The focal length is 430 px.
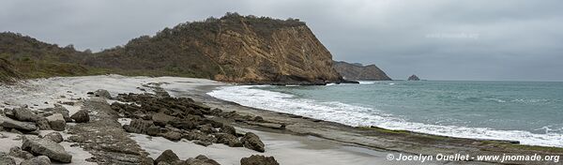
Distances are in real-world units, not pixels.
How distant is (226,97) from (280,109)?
31.5 feet

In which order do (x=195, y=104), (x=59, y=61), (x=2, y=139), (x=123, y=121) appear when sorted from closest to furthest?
(x=2, y=139), (x=123, y=121), (x=195, y=104), (x=59, y=61)

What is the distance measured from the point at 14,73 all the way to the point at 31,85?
1.52 m

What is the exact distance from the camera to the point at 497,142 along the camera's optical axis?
13477mm

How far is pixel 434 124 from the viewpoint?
19.8 metres

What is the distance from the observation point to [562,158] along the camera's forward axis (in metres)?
10.9

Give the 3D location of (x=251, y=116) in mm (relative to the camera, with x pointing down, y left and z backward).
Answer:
(1547, 1336, -19328)

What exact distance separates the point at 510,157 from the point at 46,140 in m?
10.7

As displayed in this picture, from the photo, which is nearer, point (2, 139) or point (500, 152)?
point (2, 139)

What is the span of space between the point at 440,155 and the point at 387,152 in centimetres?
142

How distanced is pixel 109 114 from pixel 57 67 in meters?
36.6

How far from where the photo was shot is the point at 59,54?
2837 inches

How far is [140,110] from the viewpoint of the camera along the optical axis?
674 inches

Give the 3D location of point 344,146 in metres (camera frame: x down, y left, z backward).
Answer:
(1.93, -1.90, -12.82)

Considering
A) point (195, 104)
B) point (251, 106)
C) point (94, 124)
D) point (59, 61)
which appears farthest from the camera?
point (59, 61)

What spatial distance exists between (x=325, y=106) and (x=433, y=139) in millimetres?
14077

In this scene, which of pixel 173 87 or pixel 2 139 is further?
pixel 173 87

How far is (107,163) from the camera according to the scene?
7074 millimetres

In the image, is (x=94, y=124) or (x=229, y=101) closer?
(x=94, y=124)

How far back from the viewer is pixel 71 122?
35.3 feet

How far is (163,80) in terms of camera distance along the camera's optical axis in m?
61.0

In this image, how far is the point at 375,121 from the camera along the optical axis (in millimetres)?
20453

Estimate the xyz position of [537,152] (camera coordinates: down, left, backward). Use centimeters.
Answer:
(194, -708, -1184)
